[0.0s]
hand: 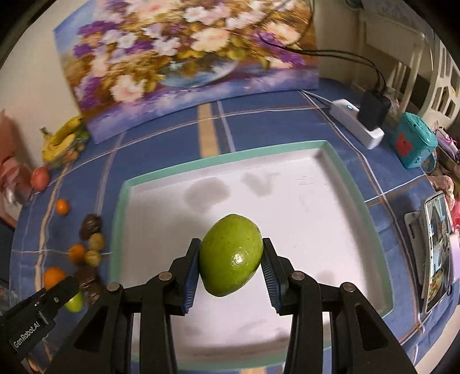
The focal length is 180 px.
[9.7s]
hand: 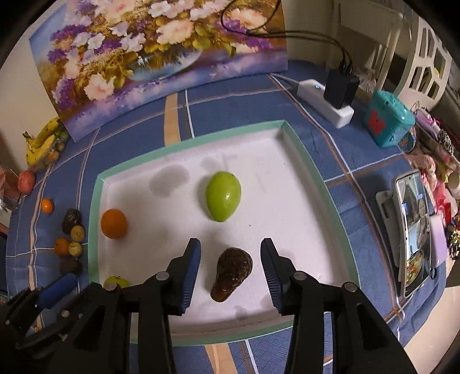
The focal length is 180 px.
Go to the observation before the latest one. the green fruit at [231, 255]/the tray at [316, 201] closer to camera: the green fruit
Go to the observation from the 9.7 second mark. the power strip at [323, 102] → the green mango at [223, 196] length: 0.244 meters
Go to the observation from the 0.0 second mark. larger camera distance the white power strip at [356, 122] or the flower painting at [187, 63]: the flower painting
